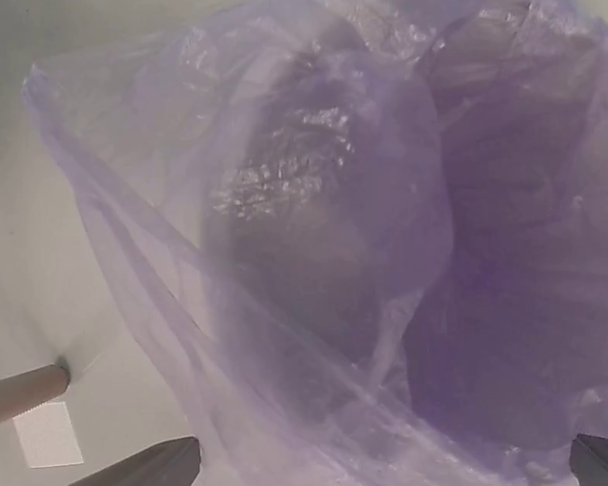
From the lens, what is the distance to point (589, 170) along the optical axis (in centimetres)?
19.2

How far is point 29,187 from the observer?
1.106 ft

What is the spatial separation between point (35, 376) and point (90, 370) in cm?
5.9

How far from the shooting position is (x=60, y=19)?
1.132 feet

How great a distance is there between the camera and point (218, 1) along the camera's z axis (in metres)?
0.36

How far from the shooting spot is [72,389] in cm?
33.3

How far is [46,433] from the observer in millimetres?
327

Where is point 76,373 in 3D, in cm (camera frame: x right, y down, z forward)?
(-20.8, 11.5, 33.4)

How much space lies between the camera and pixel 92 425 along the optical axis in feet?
1.09

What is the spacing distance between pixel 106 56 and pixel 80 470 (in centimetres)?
38.4

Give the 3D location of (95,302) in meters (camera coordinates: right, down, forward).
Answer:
(-0.186, 0.051, 0.340)

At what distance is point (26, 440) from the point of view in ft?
1.06

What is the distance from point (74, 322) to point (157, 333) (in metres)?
0.08

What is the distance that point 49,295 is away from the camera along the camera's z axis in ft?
1.10

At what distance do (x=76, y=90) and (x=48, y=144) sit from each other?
54 millimetres

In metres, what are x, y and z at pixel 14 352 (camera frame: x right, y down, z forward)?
(-0.270, 0.097, 0.328)

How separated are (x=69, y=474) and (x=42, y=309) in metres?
0.16
